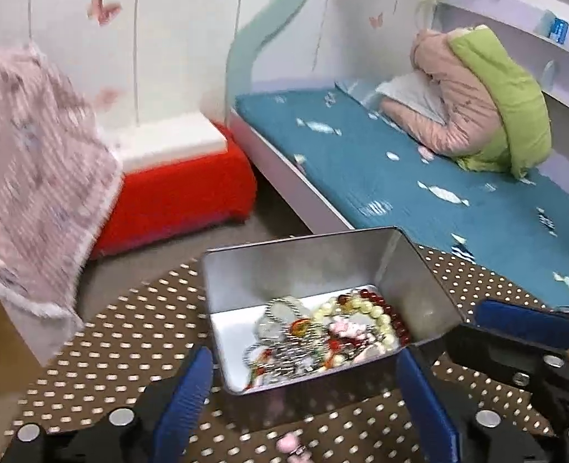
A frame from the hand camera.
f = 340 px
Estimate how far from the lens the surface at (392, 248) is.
24.8 centimetres.
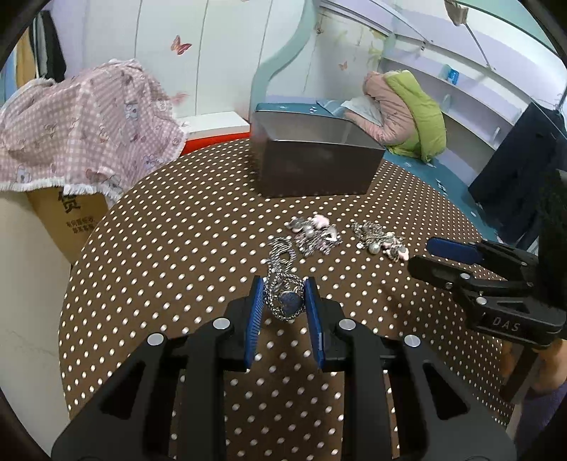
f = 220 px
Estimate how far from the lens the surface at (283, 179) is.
22.0 centimetres.
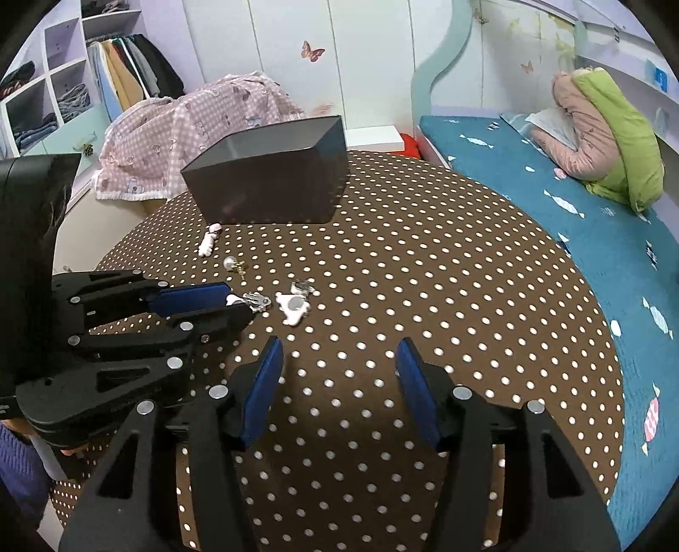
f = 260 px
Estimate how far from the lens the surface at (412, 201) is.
22.1 centimetres.
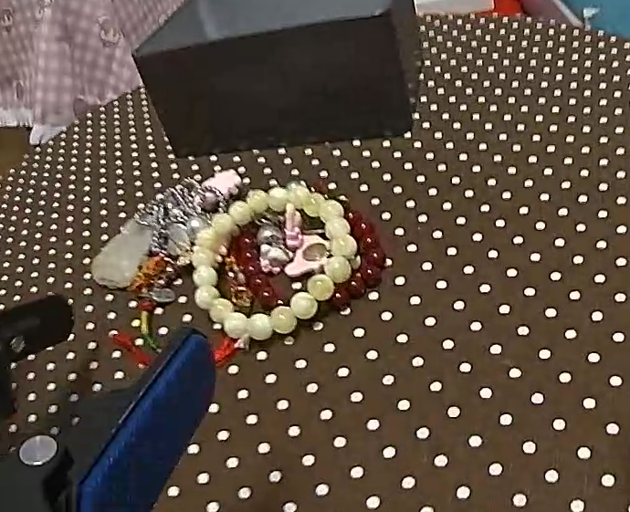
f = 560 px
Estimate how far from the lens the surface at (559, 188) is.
22.3 centimetres.
